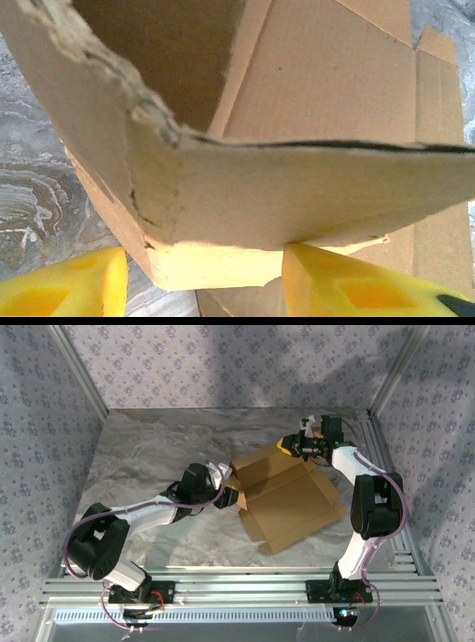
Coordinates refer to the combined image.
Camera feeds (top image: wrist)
How far laterally do the gripper fingers have to travel to be aligned with the box at <177, 188>, in millimetres? 4 to the left
image from the wrist: is it up or down to get on the box at <177, 188> up
